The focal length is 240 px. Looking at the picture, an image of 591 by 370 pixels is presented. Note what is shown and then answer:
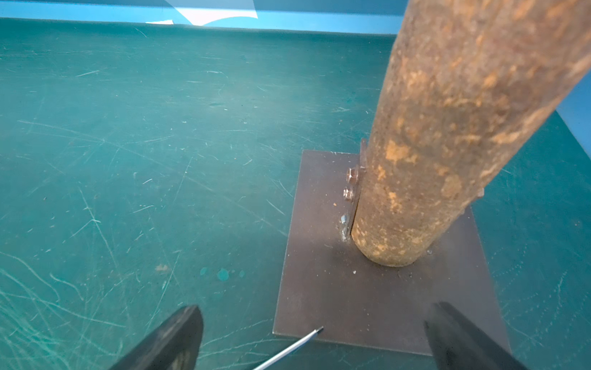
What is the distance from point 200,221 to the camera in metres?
0.20

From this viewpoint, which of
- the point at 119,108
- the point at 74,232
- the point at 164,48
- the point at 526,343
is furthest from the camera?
the point at 164,48

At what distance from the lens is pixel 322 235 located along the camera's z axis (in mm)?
189

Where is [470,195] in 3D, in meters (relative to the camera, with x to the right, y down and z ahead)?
(0.079, 0.004, 0.104)

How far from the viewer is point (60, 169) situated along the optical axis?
0.24 m

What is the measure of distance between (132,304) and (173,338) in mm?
119

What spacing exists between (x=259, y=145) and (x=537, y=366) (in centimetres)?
25.5

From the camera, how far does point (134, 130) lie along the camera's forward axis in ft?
0.87

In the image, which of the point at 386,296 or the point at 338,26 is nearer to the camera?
the point at 386,296

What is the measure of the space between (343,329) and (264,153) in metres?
0.16

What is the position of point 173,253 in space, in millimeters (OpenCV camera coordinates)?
(-92, 48, 190)

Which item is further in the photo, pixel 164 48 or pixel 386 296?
pixel 164 48

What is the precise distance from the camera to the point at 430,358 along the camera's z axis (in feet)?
0.48

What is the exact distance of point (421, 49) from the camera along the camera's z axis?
0.07 meters

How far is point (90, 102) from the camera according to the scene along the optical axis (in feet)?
0.96

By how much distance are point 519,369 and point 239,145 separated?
234mm

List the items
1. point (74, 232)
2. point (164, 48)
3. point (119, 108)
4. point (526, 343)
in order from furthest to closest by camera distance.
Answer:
1. point (164, 48)
2. point (119, 108)
3. point (74, 232)
4. point (526, 343)

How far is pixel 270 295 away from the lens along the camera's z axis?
170 mm

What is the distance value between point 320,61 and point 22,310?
35.2 centimetres

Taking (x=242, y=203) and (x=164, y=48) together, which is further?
(x=164, y=48)

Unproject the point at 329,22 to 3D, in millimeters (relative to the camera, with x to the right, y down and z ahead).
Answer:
(51, -225, 356)

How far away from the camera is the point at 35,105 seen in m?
0.29

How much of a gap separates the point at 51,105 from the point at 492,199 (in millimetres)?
466
